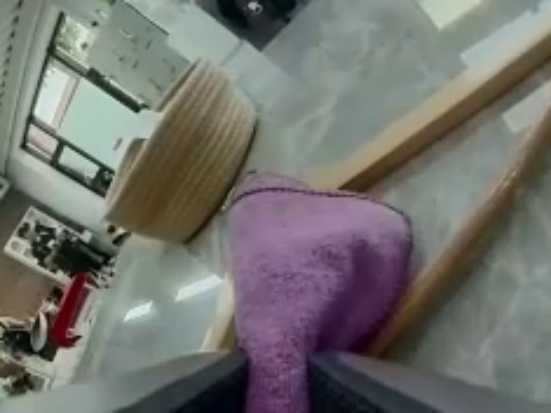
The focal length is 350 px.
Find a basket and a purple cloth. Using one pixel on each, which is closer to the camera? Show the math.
Basket: pixel (174, 177), depth ≈ 31.9 cm
Purple cloth: pixel (315, 259), depth ≈ 10.6 cm
Depths: 10.6 < 31.9
Closer to the camera: purple cloth
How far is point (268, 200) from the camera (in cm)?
12.9
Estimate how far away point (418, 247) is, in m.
0.140
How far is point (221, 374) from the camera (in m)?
0.085
